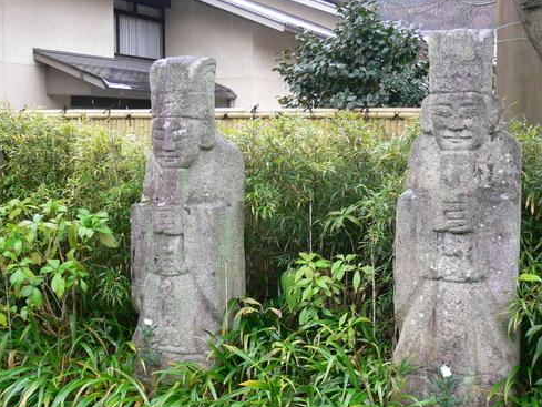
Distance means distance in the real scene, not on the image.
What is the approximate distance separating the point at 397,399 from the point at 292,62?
6.15 m

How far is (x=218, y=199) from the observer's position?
4.20 meters

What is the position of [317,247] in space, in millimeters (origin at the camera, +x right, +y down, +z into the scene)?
(337, 321, 4661)

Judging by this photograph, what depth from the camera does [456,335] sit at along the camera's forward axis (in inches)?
138

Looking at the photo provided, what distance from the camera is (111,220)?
4934 millimetres

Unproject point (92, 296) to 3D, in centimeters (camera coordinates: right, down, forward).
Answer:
(-135, 70, 493)

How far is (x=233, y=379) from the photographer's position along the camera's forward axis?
4054 millimetres

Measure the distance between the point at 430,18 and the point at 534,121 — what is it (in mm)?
6483

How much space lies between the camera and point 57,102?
39.3 ft

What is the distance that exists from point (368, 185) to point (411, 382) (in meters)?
1.50

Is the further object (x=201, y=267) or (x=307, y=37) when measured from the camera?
(x=307, y=37)

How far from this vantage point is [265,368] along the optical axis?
3.95 metres

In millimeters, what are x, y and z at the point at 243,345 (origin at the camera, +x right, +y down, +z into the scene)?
(-180, 922, 4205)

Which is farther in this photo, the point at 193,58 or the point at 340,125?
the point at 340,125

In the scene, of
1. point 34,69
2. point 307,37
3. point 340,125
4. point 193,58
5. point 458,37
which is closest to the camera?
point 458,37

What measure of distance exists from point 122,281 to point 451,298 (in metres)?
2.44

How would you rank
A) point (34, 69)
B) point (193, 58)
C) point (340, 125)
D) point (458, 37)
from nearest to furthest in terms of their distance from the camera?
1. point (458, 37)
2. point (193, 58)
3. point (340, 125)
4. point (34, 69)

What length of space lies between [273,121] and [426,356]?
224 cm

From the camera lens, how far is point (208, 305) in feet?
13.7

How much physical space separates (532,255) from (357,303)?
1177 millimetres

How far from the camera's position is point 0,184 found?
214 inches

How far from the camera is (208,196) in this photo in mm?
4166

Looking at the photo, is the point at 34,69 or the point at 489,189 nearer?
the point at 489,189
